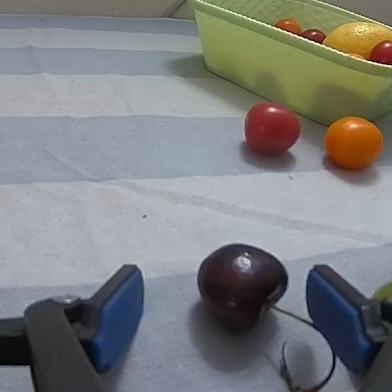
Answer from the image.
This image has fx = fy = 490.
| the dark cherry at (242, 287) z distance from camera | 14.7cm |
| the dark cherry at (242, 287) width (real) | 2.6cm |
